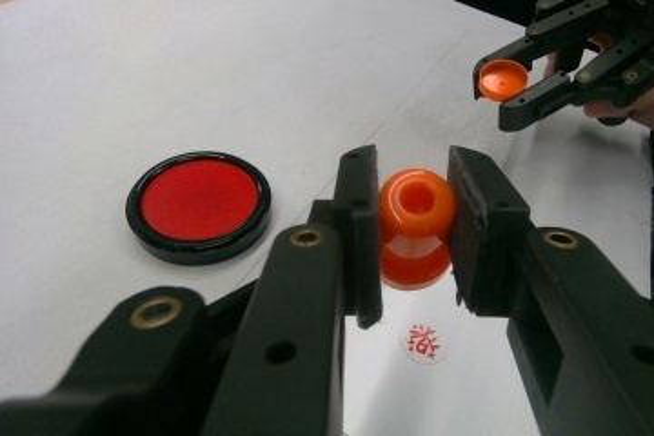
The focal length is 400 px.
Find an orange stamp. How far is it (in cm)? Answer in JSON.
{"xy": [416, 226], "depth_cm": 9.4}
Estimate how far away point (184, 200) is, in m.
0.198
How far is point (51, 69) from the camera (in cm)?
26.0
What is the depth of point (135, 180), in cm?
21.5
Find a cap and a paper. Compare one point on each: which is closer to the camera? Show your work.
Cap: pixel (502, 79), depth ≈ 22.4 cm
Paper: pixel (436, 382), depth ≈ 17.4 cm
Comparison: 17.4 < 22.4
Answer: paper
